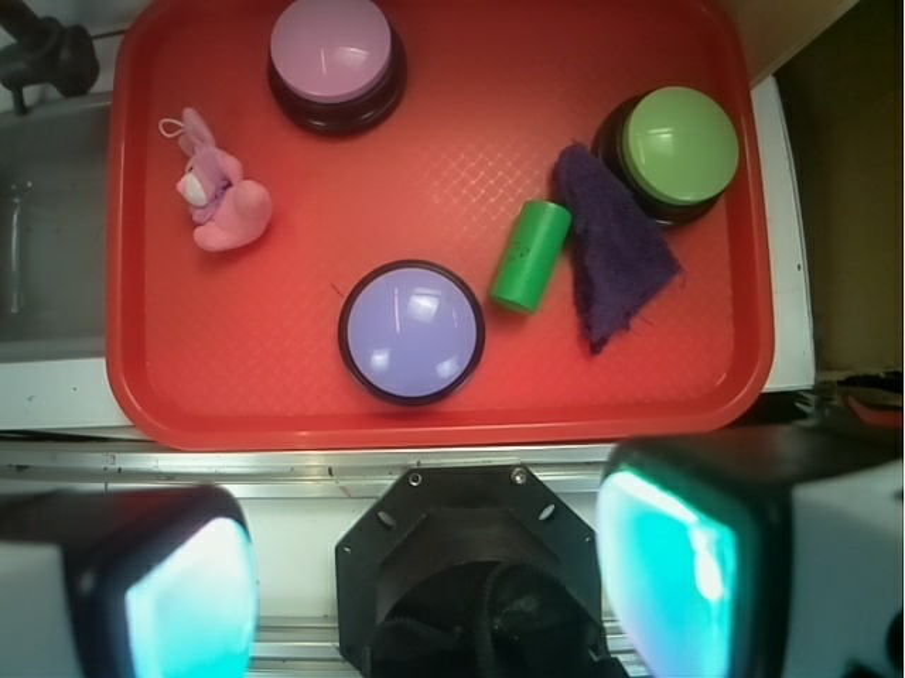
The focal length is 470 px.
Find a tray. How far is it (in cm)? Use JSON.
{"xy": [424, 410], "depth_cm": 28.0}
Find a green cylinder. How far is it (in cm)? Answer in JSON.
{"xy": [529, 254], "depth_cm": 26.3}
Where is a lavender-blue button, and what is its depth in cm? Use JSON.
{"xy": [413, 329], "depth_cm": 25.2}
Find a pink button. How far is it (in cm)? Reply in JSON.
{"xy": [335, 61], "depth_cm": 25.7}
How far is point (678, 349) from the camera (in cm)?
28.6
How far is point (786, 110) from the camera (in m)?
0.30
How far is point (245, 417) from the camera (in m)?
0.28
